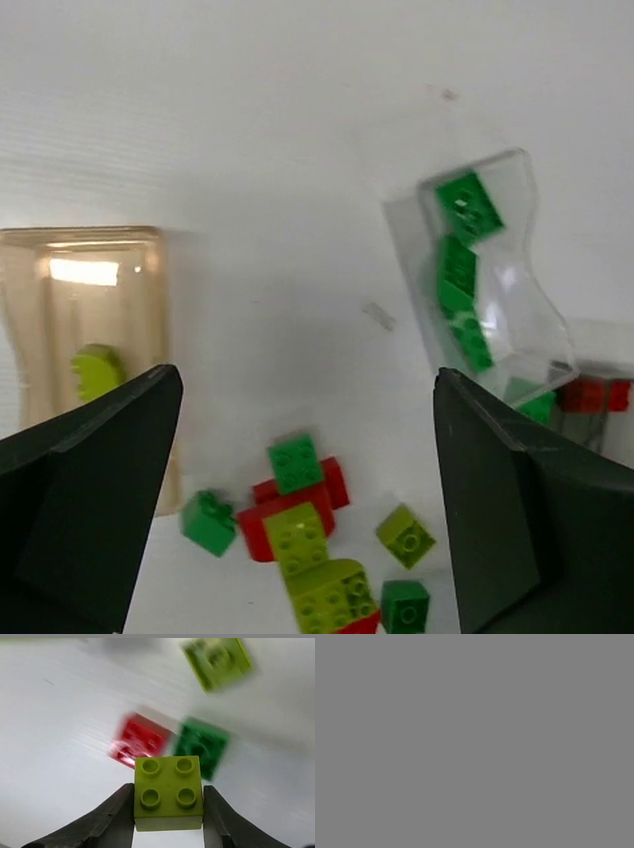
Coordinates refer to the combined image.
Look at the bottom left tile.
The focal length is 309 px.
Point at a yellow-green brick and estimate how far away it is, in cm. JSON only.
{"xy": [168, 793], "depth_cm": 14.2}
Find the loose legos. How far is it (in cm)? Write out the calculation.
Location: (217, 655)
Edges: (193, 669), (242, 643)
Span in pixels = sqrt((242 - 193)^2 + (669 - 643)^2) = 55 px
Physical span: about 3.1 cm
Distance from the camera = focal length * physical span / span in pixels = 309 * 3.1 / 55 = 17.4 cm
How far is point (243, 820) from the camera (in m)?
0.099
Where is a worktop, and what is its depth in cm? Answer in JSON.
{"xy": [9, 751], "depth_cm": 24.9}
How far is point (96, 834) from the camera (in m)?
0.086
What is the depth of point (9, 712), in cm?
23.8
